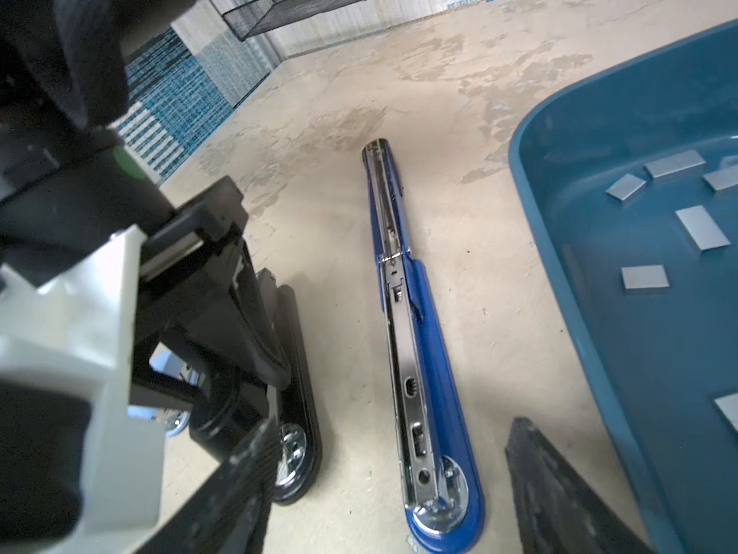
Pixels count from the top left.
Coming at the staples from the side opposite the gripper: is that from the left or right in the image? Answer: right
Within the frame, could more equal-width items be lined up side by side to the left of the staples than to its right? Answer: yes
